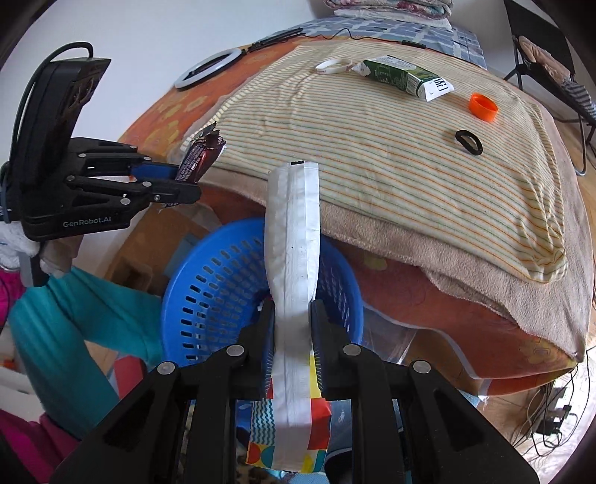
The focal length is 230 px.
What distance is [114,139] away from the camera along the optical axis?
22.01 inches

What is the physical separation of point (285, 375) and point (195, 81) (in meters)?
0.745

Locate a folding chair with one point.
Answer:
[551,48]

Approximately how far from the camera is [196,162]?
15.2cm

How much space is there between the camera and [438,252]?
0.525 ft

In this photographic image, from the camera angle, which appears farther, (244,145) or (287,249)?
(244,145)

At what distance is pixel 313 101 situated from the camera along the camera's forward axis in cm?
28.1

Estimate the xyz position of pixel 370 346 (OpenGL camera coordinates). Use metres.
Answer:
(0.153, -0.197, -0.409)

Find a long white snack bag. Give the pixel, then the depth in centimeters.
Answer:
(294, 238), 13.1 centimeters

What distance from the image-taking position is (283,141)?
25.6 centimetres

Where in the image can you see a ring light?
(208,69)

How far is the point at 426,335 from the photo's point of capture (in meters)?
0.384

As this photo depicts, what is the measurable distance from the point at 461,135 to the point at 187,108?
554 millimetres

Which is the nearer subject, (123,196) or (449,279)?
(123,196)

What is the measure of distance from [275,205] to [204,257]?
0.206 metres

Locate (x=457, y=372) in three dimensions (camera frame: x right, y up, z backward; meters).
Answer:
(0.338, -0.257, -0.328)

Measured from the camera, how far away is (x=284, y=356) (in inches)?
4.30

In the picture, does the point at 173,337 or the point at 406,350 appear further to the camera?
the point at 406,350

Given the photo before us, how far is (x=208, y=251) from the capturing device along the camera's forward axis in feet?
1.000

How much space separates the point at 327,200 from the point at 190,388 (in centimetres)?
18.3
